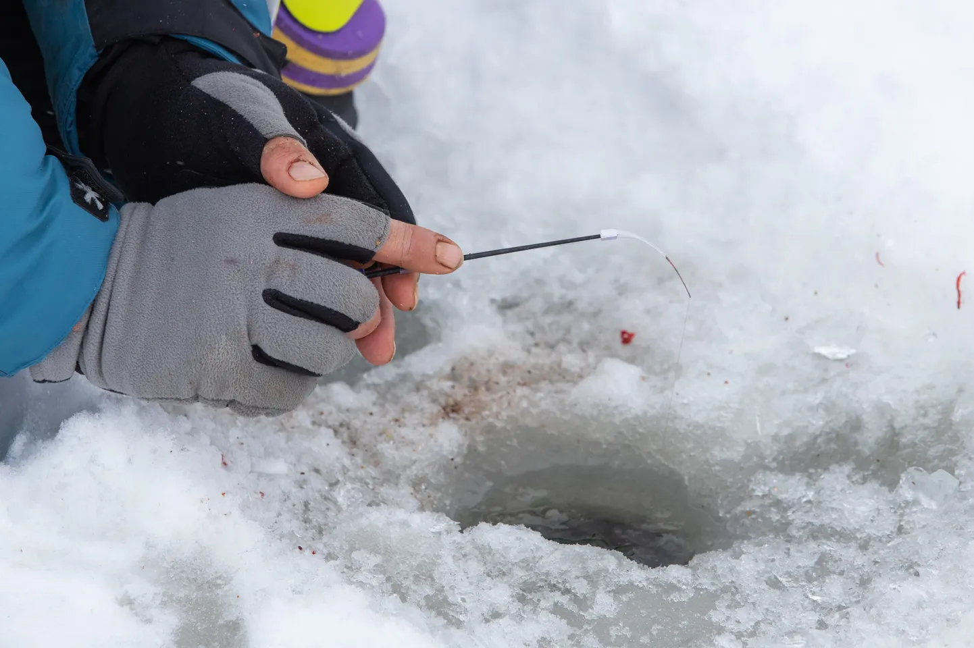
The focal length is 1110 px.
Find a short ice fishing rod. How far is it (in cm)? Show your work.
Location: (546, 244)
Endpoints: (365, 273), (658, 247)
Apparent size = √((658 − 365)² + (273 − 247)²) = 294 px
Real size ≈ 13.3 cm
Distance = focal length × real size ÷ apparent size = 1110 × 13.3 ÷ 294 = 50.2 cm
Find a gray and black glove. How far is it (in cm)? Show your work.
Location: (227, 298)
Endpoints: (31, 368), (385, 239)
Apparent size = √((385 − 31)² + (368 − 239)²) = 377 px
Real size ≈ 15.0 cm
Distance = focal length × real size ÷ apparent size = 1110 × 15.0 ÷ 377 = 44.2 cm
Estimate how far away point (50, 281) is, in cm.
42.9
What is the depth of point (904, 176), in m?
0.601
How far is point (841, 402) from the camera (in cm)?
55.4
